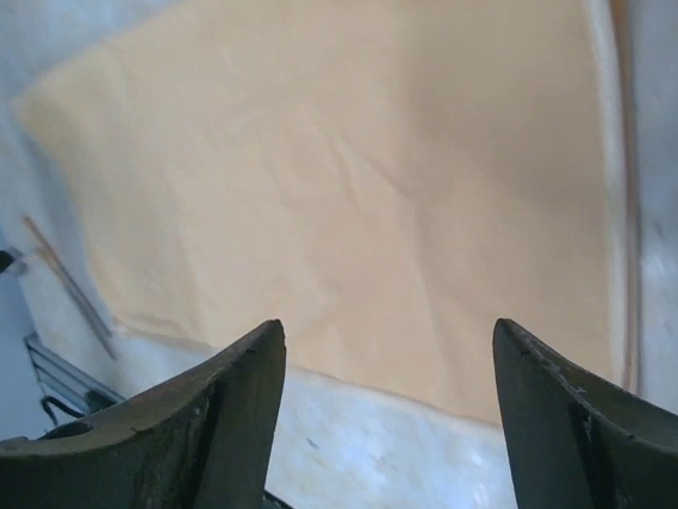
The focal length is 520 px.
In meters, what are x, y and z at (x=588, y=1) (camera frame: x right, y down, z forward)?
(0.081, -0.083, 0.159)

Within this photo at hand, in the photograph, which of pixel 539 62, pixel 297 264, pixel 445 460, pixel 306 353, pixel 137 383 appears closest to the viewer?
pixel 539 62

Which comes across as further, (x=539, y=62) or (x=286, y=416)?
(x=286, y=416)

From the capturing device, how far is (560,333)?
0.201 metres

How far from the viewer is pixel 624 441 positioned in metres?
0.063

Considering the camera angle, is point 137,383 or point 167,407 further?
point 137,383

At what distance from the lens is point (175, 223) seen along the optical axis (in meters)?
0.395

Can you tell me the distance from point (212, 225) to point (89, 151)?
17.1 cm

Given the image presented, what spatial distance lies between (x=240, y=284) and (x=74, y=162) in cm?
23.2

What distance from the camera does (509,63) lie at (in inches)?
7.22

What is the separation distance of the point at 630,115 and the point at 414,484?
9.19 inches

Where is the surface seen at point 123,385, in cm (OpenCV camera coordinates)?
(-23.2, 14.3, 58.9)

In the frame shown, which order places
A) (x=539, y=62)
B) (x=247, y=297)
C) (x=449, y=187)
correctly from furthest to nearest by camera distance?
(x=247, y=297) → (x=449, y=187) → (x=539, y=62)

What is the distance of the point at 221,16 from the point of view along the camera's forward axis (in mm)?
288

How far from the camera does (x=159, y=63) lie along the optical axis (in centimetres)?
34.4

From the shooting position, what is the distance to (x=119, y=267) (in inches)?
19.33

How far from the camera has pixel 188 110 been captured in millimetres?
338

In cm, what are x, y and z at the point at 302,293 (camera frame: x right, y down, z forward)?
(-2.1, 2.4, 31.4)

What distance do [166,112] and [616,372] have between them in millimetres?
310

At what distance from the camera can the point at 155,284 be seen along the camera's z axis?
451 mm

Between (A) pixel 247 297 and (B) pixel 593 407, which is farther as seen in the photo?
(A) pixel 247 297

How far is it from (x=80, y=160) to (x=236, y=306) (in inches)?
8.63

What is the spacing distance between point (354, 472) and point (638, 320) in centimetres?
22.0
